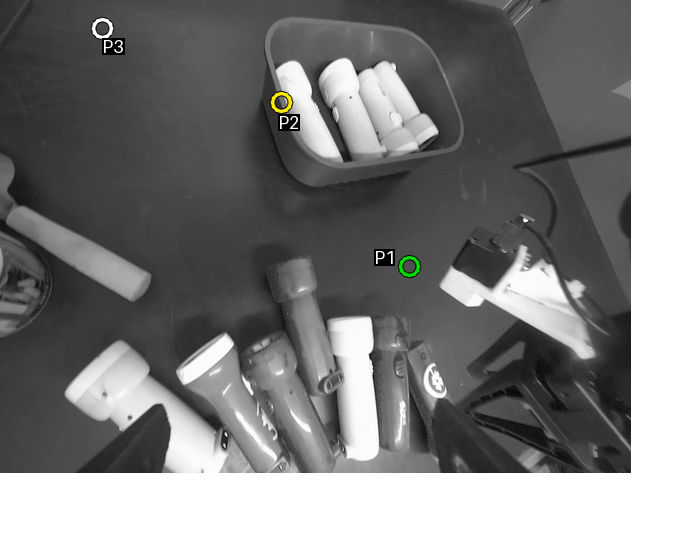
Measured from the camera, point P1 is 34.8 cm away.
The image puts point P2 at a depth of 25.0 cm.
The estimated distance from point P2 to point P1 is 23.6 cm.
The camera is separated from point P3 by 26.9 cm.
